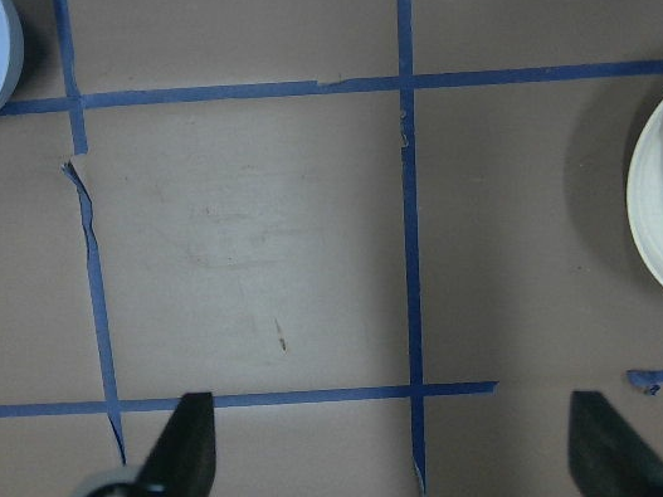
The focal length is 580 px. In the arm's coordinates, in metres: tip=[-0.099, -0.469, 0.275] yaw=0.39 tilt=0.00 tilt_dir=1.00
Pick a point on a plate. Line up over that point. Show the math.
Plate: at (658, 194)
Going straight down, the gripper lands at: (359, 232)
Error right in the picture ≈ 0.218 m
Error up in the picture ≈ 0.026 m
Picture right, in the arm's axes = (cos(yaw), sin(yaw)) = (cos(0.39), sin(0.39)) = (0.925, 0.380)
Picture up, in the arm's axes = (-sin(yaw), cos(yaw)) = (-0.380, 0.925)
Move = error right · picture right + error up · picture up = 0.218 · (0.925, 0.380) + 0.026 · (-0.380, 0.925) = (0.192, 0.107) m
Goal = tip + move = (-0.099, -0.469) + (0.192, 0.107) = (0.093, -0.362) m
Length of the move = √(0.192² + 0.107²) = 0.220 m
Already lined up (within 0.02 m)? 0.220 ≥ 0.02, so no
